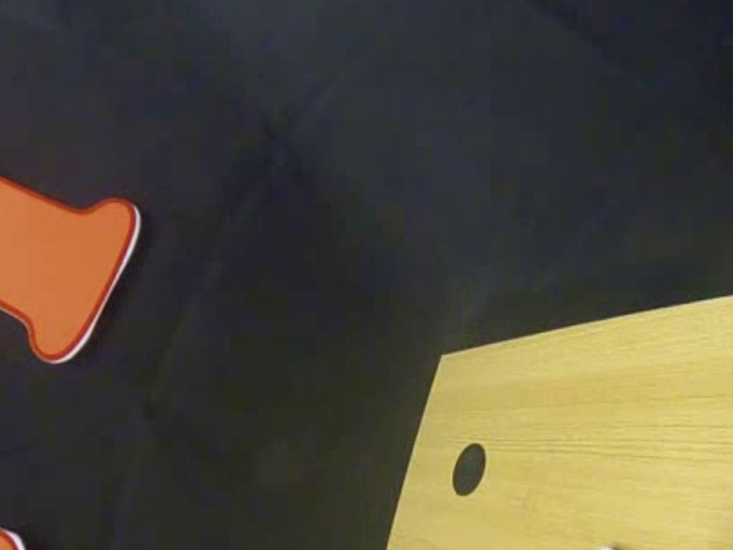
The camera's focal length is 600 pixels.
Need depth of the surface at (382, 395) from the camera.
645 mm

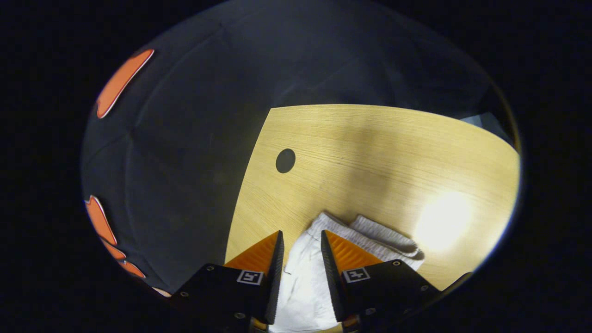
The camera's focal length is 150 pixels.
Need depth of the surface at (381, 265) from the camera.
63 mm

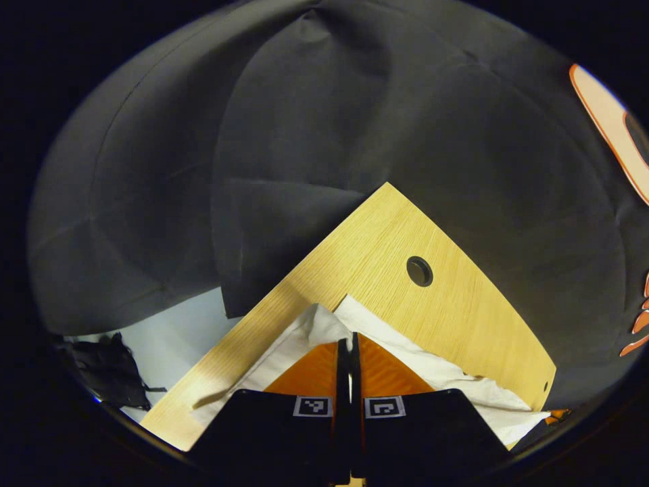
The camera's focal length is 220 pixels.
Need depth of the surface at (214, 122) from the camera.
253 mm

